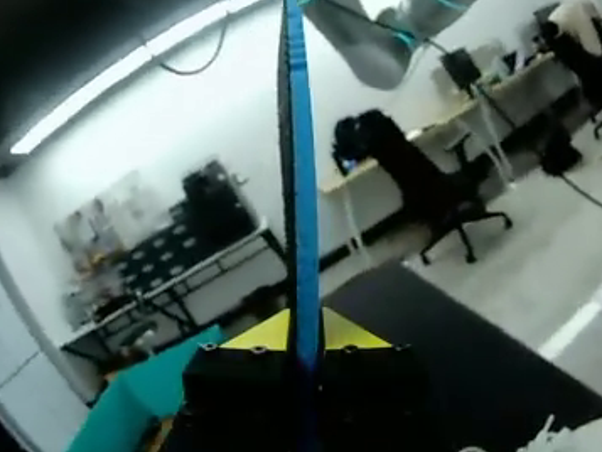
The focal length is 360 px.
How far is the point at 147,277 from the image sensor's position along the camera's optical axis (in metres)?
2.767

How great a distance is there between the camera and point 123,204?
2881mm

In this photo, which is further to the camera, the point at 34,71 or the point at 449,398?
the point at 34,71

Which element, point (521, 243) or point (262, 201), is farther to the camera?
point (262, 201)

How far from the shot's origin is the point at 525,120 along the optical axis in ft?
10.187

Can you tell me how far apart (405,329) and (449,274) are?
1631mm

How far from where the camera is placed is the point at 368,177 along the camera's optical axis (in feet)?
10.624

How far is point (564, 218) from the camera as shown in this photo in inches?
67.36

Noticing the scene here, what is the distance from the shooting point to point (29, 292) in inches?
104.29

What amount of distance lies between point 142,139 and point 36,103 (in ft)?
3.790

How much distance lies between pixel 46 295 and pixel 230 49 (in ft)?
9.930

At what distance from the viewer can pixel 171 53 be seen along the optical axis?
113.46 inches

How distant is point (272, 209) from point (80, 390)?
8.540 feet

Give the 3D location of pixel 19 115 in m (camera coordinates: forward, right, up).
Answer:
(2.484, -2.701, 0.929)

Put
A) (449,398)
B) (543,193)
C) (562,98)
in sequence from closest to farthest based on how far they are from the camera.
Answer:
(449,398) < (543,193) < (562,98)

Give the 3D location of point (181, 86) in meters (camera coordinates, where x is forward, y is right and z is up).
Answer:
(2.936, -1.105, 1.236)

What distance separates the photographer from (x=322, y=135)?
10.149 feet
